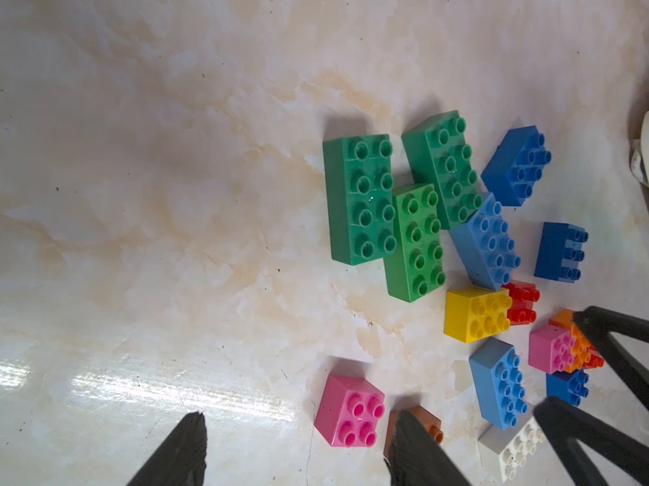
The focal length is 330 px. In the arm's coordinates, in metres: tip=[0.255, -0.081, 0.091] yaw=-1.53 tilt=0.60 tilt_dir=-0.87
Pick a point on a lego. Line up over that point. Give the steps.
Lego: pixel (413, 266)
Spot straight below the gripper: (219, 340)
Error right in the picture ≈ 0.109 m
Error up in the picture ≈ 0.030 m
Picture right, in the arm's axes = (cos(yaw), sin(yaw)) = (cos(-1.53), sin(-1.53)) = (0.041, -0.999)
Picture up, in the arm's axes = (-sin(yaw), cos(yaw)) = (0.999, 0.041)
Move = error right * picture right + error up * picture up = 0.109 * (0.041, -0.999) + 0.030 * (0.999, 0.041) = (0.034, -0.108) m
Goal = tip + move = (0.255, -0.081) + (0.034, -0.108) = (0.289, -0.189) m
Distance to move = sqrt(0.034^2 + (-0.108)^2) = 0.113 m
Lined up already (within 0.02 m)? 0.113 >= 0.02, so no
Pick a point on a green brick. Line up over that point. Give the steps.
Green brick: pixel (361, 209)
Spot straight below the gripper: (219, 340)
Error right in the picture ≈ 0.068 m
Error up in the picture ≈ 0.060 m
Picture right, in the arm's axes = (cos(yaw), sin(yaw)) = (cos(-1.53), sin(-1.53)) = (0.041, -0.999)
Picture up, in the arm's axes = (-sin(yaw), cos(yaw)) = (0.999, 0.041)
Move = error right * picture right + error up * picture up = 0.068 * (0.041, -0.999) + 0.060 * (0.999, 0.041) = (0.063, -0.065) m
Goal = tip + move = (0.255, -0.081) + (0.063, -0.065) = (0.318, -0.146) m
Distance to move = sqrt(0.063^2 + (-0.065)^2) = 0.091 m
Lined up already (within 0.02 m)? 0.091 >= 0.02, so no
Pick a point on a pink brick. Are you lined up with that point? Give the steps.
Pink brick: pixel (351, 409)
Spot straight below the gripper: (219, 340)
Error right in the picture ≈ 0.067 m
Error up in the picture ≈ -0.043 m
Picture right, in the arm's axes = (cos(yaw), sin(yaw)) = (cos(-1.53), sin(-1.53)) = (0.041, -0.999)
Picture up, in the arm's axes = (-sin(yaw), cos(yaw)) = (0.999, 0.041)
Move = error right * picture right + error up * picture up = 0.067 * (0.041, -0.999) + (-0.043) * (0.999, 0.041) = (-0.040, -0.069) m
Goal = tip + move = (0.255, -0.081) + (-0.040, -0.069) = (0.215, -0.150) m
Distance to move = sqrt((-0.040)^2 + (-0.069)^2) = 0.080 m
Lined up (within 0.02 m)? 0.080 >= 0.02, so no
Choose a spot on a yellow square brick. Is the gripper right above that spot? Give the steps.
Yellow square brick: pixel (475, 309)
Spot straight below the gripper: (219, 340)
Error right in the picture ≈ 0.175 m
Error up in the picture ≈ -0.005 m (measured parallel to the ground, though from here the point appears above the landing spot)
Picture right, in the arm's axes = (cos(yaw), sin(yaw)) = (cos(-1.53), sin(-1.53)) = (0.041, -0.999)
Picture up, in the arm's axes = (-sin(yaw), cos(yaw)) = (0.999, 0.041)
Move = error right * picture right + error up * picture up = 0.175 * (0.041, -0.999) + (-0.005) * (0.999, 0.041) = (0.002, -0.175) m
Goal = tip + move = (0.255, -0.081) + (0.002, -0.175) = (0.257, -0.256) m
Distance to move = sqrt(0.002^2 + (-0.175)^2) = 0.175 m
Lined up (within 0.02 m)? 0.175 >= 0.02, so no
